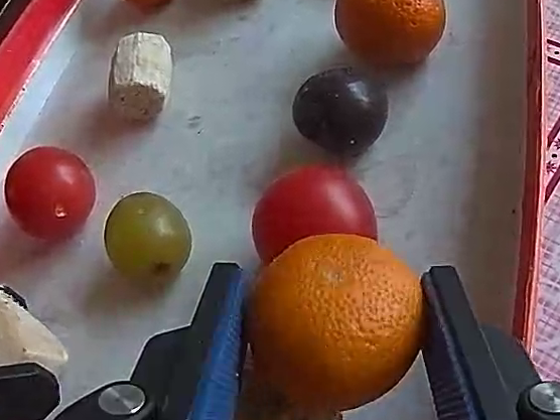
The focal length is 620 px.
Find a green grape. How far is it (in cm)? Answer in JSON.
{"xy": [145, 231], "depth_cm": 16.6}
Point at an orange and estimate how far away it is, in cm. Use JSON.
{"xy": [335, 312], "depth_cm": 10.4}
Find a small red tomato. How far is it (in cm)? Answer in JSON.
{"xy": [49, 190], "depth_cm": 18.2}
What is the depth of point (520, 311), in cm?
12.5
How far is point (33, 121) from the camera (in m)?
0.243
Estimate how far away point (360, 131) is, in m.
0.180
